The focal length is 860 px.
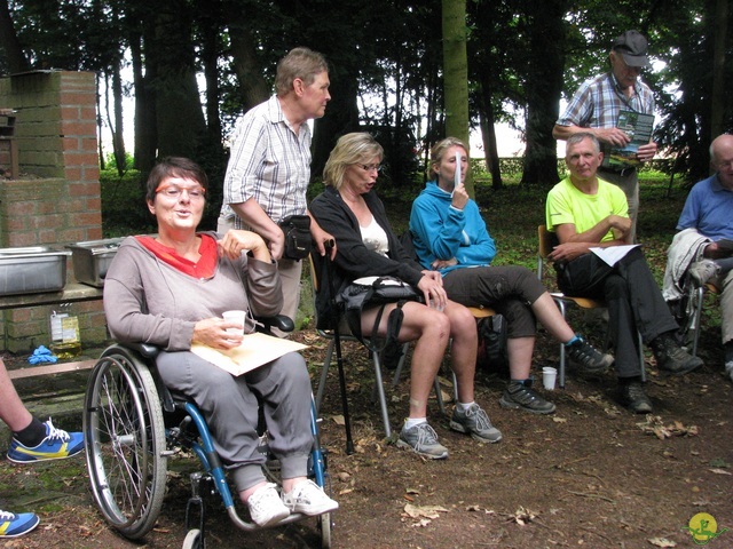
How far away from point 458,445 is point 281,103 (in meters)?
1.88

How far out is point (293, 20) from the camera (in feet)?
29.6

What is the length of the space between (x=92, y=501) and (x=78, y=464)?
511 mm

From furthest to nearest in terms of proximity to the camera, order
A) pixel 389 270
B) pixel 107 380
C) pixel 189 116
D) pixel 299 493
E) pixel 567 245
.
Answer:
1. pixel 189 116
2. pixel 567 245
3. pixel 389 270
4. pixel 107 380
5. pixel 299 493

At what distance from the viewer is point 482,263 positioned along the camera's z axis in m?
5.00

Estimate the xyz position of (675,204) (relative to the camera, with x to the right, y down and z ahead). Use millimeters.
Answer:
(4972, -1135, 13875)

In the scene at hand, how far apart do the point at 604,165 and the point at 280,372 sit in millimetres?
3547

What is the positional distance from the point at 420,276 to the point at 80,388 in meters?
1.93

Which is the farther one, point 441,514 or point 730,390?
point 730,390

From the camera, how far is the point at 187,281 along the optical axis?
10.8 ft

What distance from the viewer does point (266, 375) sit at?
3152 millimetres

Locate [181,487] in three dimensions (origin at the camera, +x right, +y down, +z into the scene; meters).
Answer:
(-0.79, 0.91, 3.69)

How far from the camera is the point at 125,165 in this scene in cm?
2936

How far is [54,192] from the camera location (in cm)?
510

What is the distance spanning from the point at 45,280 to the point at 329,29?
6.49 m

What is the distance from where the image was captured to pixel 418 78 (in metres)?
13.8

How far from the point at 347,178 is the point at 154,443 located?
191 cm

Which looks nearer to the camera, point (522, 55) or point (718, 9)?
point (718, 9)

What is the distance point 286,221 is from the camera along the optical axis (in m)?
4.00

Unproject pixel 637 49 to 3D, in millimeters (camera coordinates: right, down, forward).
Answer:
(1785, -1483, 5676)

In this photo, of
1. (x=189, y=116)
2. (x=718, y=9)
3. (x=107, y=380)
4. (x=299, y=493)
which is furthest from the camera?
(x=189, y=116)

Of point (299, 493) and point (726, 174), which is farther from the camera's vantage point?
point (726, 174)

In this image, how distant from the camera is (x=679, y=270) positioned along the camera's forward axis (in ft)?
18.2
